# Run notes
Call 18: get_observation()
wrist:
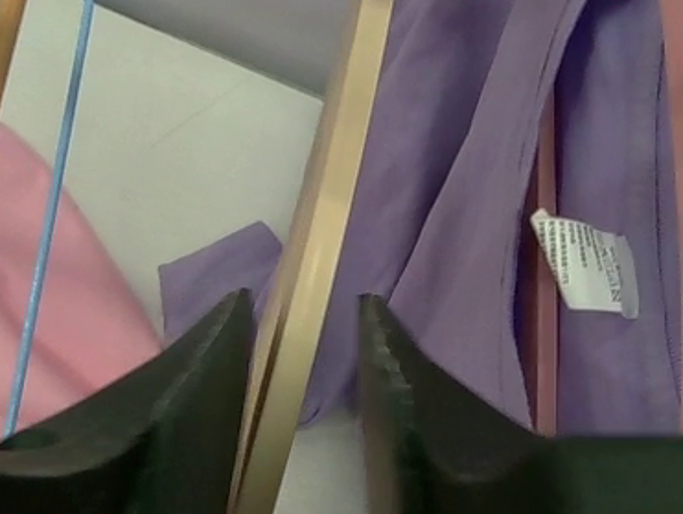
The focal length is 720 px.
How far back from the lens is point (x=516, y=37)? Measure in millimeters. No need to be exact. In this image, the depth of point (x=516, y=37) is roughly 271 mm.
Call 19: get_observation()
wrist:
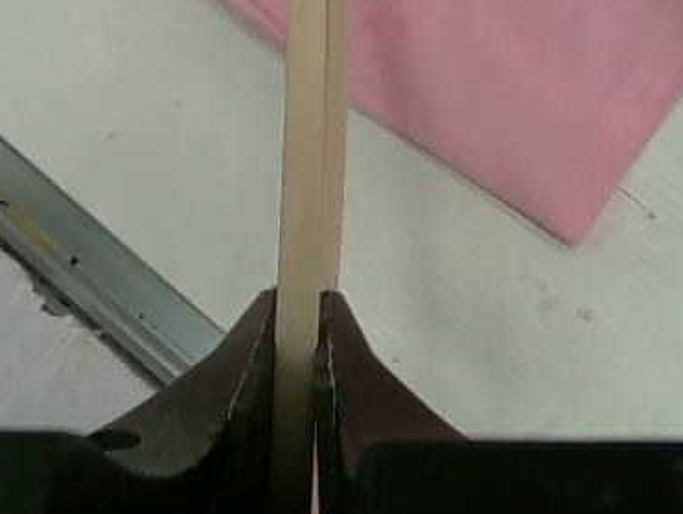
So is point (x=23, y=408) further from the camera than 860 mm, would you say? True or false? false
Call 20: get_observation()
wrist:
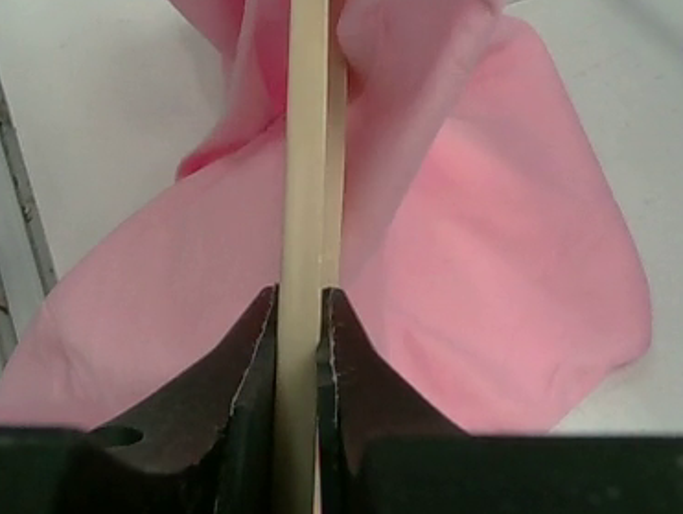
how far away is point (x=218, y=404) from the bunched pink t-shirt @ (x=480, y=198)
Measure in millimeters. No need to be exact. The vector from the bunched pink t-shirt @ (x=480, y=198) to point (x=218, y=404) has a length of 369 mm.
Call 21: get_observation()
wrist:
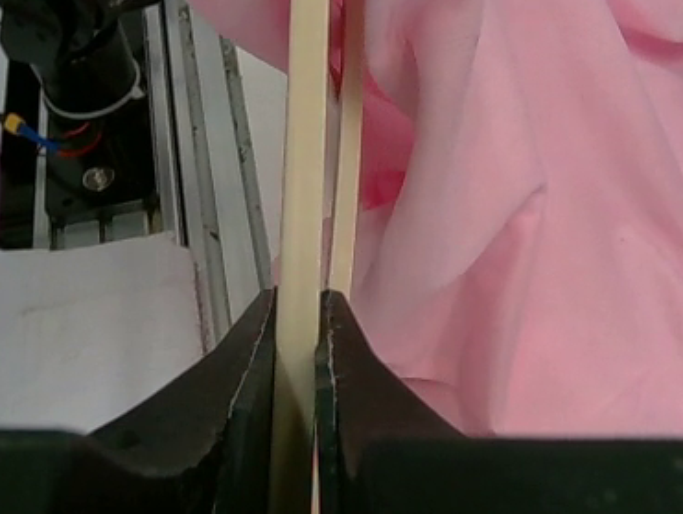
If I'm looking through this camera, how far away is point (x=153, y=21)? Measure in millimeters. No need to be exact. From the viewpoint of this photo, point (x=153, y=21) is 538 mm away.
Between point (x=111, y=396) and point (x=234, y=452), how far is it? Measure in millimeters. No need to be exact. From point (x=234, y=452) to point (x=111, y=396) it is 319 mm.
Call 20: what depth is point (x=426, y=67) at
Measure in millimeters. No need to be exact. The scene depth at point (x=426, y=67) is 187 mm.
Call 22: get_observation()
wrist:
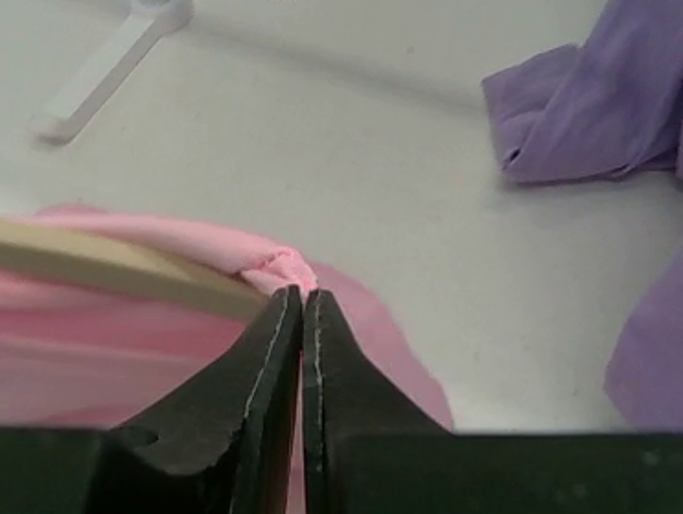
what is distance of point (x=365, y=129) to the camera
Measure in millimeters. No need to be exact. The image puts point (x=365, y=129) at a depth of 588 mm.
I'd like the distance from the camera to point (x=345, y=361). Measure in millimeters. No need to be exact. Relative to the camera, point (x=345, y=361) sits at a depth of 106 mm.
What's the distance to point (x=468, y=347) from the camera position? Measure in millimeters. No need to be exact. Point (x=468, y=347) is at a depth of 471 mm.
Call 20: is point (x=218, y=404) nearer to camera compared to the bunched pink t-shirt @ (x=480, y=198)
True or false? true
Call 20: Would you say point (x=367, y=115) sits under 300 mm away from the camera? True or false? true
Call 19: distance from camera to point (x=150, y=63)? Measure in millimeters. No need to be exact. Point (x=150, y=63) appears at a camera distance of 338 mm.
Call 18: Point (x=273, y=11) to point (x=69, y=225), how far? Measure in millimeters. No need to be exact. The straight-line distance between point (x=273, y=11) and point (x=69, y=225) is 220 mm.
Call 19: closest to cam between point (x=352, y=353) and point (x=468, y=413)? Comparing how far point (x=352, y=353) and point (x=468, y=413) are from the camera, the nearer is point (x=352, y=353).
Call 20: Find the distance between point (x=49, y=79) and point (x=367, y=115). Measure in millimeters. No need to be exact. The actual distance between point (x=49, y=79) and point (x=367, y=115) is close to 353 mm.
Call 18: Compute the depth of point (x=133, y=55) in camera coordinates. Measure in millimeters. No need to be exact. Looking through the camera, point (x=133, y=55) is about 569 mm away.
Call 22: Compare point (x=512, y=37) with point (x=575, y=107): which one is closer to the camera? Comparing point (x=512, y=37) with point (x=575, y=107), the nearer to the camera is point (x=575, y=107).
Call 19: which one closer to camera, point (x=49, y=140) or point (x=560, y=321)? Point (x=49, y=140) and point (x=560, y=321) differ in depth, and the closer of them is point (x=560, y=321).
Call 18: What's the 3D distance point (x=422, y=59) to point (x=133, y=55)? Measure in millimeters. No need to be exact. Between point (x=422, y=59) and point (x=133, y=55), the distance is 300 mm.
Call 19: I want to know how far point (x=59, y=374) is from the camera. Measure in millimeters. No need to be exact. The distance between the camera and point (x=59, y=374) comes out to 351 mm.
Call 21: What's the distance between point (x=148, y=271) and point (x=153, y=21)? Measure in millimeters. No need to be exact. The distance of point (x=148, y=271) from point (x=153, y=21) is about 223 mm.
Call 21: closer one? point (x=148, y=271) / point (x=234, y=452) Of point (x=148, y=271) and point (x=234, y=452), the camera is closer to point (x=234, y=452).
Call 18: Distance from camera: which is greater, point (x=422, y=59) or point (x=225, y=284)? Comparing how far point (x=422, y=59) and point (x=225, y=284) are from the camera, the farther is point (x=225, y=284).
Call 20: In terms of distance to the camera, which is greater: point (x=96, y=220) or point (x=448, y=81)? Looking at point (x=96, y=220) and point (x=448, y=81), the one further back is point (x=96, y=220).
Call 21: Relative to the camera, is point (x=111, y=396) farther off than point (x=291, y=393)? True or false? true
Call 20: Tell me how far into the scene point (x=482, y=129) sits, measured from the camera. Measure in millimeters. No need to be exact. From where the picture was taken, point (x=482, y=129) is about 470 mm away.
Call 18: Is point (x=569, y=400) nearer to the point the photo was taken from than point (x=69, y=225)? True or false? true
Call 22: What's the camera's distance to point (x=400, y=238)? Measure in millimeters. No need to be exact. The distance between the lens and point (x=400, y=238) is 524 mm.
